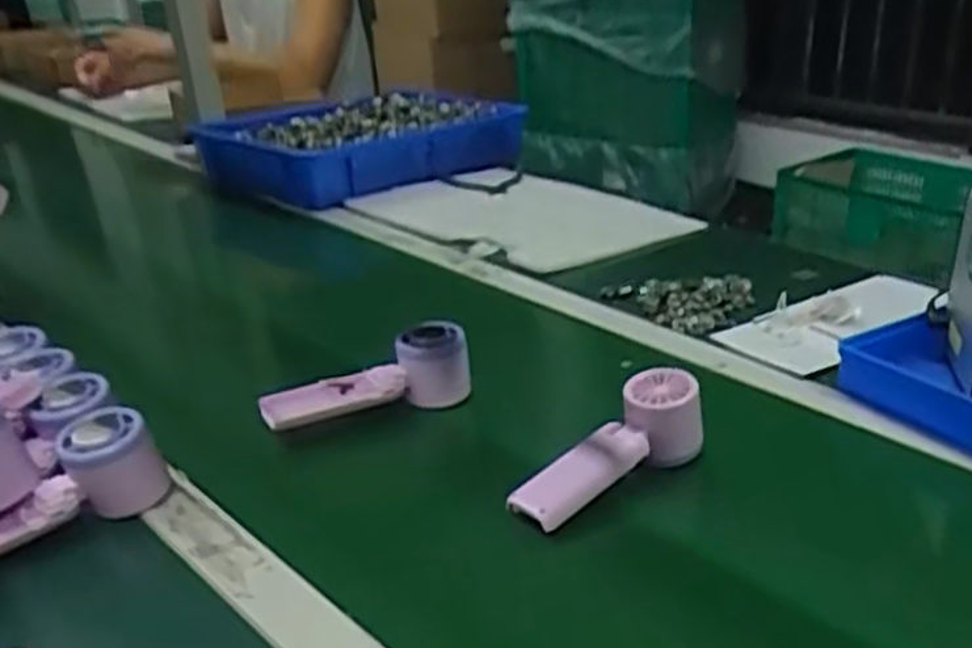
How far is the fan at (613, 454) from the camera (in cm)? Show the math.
Opposite edges: (543, 532), (698, 382)
Physical size ≈ 15.3 cm
Size in the image = sqrt((698 - 543)^2 + (532 - 382)^2) = 216 px
Focal length ≈ 950 px
Depth = focal length * physical size / size in the image = 950 * 15.3 / 216 = 67.3 cm
